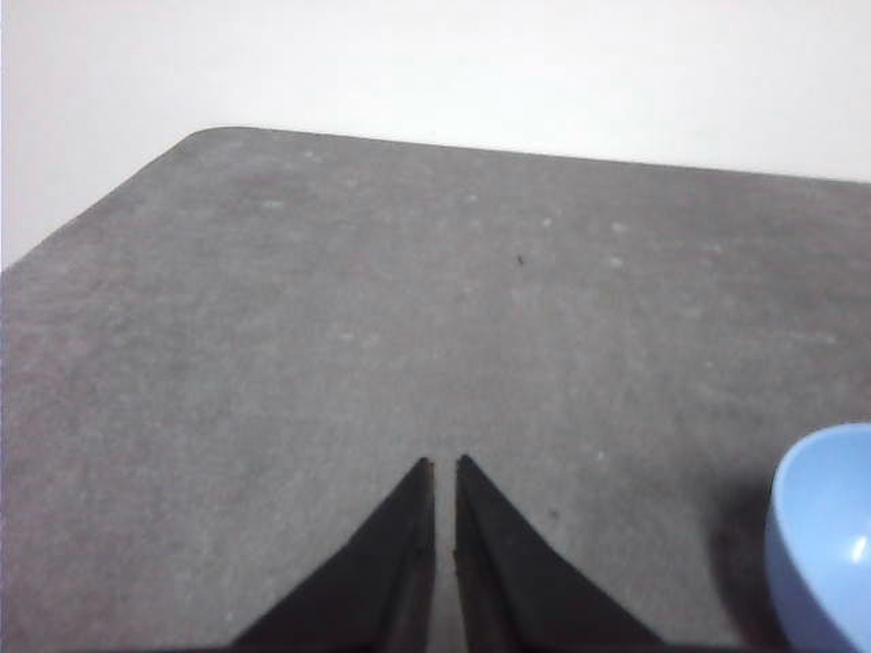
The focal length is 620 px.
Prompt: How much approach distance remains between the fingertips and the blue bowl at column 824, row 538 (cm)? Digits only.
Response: 9.7

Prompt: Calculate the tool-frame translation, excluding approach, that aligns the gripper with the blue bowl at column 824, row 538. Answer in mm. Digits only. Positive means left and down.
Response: [-150, 94]

